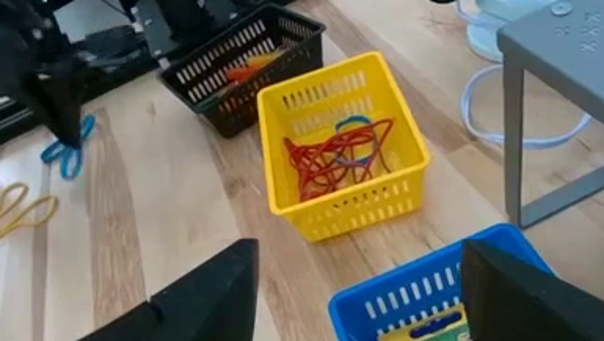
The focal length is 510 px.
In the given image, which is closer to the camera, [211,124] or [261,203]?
[261,203]

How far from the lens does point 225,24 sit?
0.658 meters

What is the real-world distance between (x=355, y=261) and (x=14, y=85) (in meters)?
0.329

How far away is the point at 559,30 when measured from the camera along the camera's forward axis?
233 millimetres

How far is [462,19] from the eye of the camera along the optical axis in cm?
54.2

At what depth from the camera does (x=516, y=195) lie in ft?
1.050

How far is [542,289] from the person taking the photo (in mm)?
78

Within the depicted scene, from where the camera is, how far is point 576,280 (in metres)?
0.309

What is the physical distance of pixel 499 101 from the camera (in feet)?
1.435

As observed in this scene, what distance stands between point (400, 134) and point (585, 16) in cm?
18.5

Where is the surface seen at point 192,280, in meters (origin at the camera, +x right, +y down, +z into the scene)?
(-0.018, 0.018, 0.083)

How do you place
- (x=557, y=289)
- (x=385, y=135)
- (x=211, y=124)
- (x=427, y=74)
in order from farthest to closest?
(x=211, y=124) → (x=427, y=74) → (x=385, y=135) → (x=557, y=289)

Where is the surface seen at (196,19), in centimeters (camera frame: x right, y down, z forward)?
(-13.5, -19.4, 65.9)

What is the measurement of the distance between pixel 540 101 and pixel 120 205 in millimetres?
397

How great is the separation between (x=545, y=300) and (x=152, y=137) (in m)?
0.537

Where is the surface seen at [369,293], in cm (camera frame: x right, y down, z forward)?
(3.8, 6.9, 28.6)

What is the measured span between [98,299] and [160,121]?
22.9 cm

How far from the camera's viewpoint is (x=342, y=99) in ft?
1.526

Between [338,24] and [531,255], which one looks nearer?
[531,255]

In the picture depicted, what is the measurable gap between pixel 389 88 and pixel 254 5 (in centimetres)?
33.3

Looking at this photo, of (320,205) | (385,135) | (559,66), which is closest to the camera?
(559,66)

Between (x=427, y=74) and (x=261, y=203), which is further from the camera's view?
(x=427, y=74)

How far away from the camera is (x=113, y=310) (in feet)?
1.342
